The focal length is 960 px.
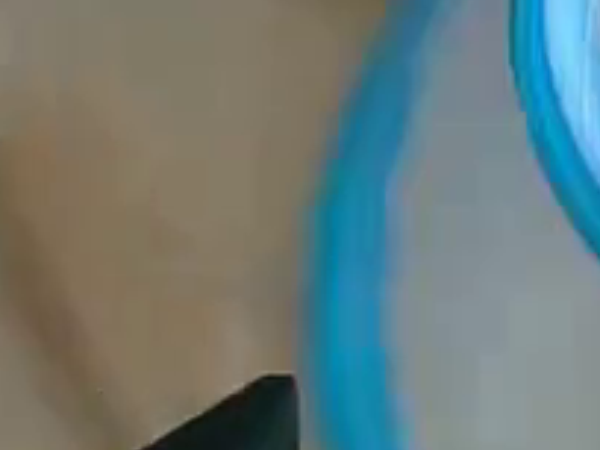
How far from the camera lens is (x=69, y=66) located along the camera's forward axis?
8.44 inches

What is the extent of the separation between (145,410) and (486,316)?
0.246 feet

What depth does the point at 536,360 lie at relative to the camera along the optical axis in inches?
8.22

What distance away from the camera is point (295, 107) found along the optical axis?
21.9 cm

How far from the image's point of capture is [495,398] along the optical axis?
205mm

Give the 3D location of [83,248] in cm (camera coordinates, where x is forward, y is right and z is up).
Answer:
(20.3, -4.2, -0.5)

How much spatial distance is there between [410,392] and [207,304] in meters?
0.046

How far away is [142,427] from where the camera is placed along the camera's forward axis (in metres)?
0.193

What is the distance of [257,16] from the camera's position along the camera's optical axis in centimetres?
22.5

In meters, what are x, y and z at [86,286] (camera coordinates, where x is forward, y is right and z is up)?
(0.201, -0.041, -0.013)

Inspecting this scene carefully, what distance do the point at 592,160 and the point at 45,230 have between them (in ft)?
0.413

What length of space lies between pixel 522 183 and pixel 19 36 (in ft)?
0.374

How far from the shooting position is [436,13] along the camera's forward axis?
0.233m

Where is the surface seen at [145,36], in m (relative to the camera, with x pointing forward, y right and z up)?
(0.219, -0.032, 0.041)

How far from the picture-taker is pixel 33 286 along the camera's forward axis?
0.199 m

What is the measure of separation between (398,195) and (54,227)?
0.237 feet

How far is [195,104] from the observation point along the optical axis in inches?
8.51
